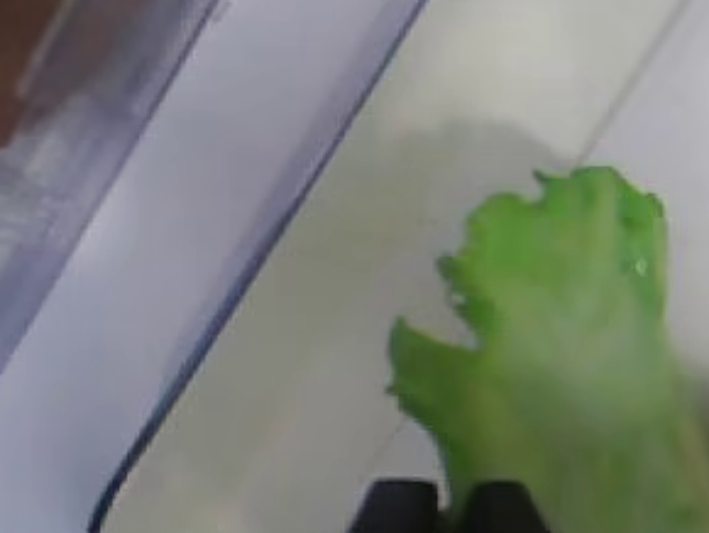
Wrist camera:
The distance from the camera to the surface at column 370, row 468 is 8.7 in.
Relative to the camera, the surface at column 248, row 470 sits at a depth of 9.0 in.
The distance between the camera and the surface at column 619, row 30 comes out to 7.8 in.
Of the surface at column 18, row 397 and the surface at column 243, row 331, the one with the larger depth is the surface at column 18, row 397.
Along the camera's viewing axis, the surface at column 245, row 404 is 8.7 in out.
The camera is separated from the surface at column 553, row 28 by 7.9 in.
